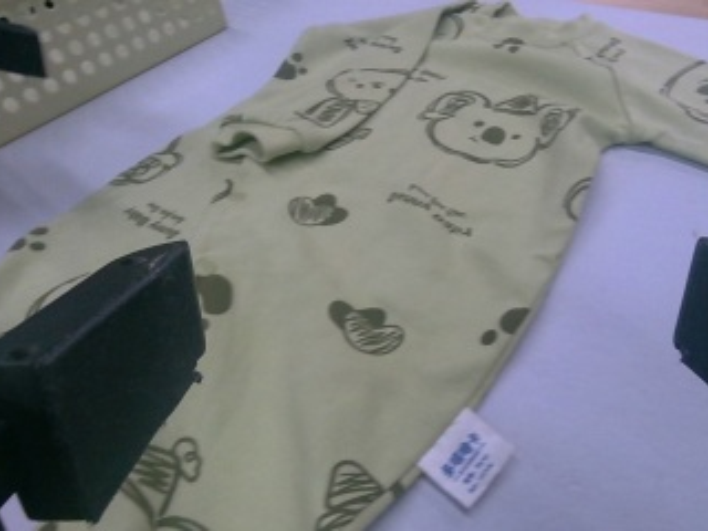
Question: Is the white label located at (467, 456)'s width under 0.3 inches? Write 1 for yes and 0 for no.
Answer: 0

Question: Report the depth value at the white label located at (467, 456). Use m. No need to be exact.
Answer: about 0.16 metres

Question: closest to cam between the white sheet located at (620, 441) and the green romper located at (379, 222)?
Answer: the white sheet

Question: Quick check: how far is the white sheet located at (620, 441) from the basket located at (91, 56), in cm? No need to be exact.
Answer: about 43 centimetres

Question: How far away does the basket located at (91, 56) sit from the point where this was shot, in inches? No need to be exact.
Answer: about 14 inches

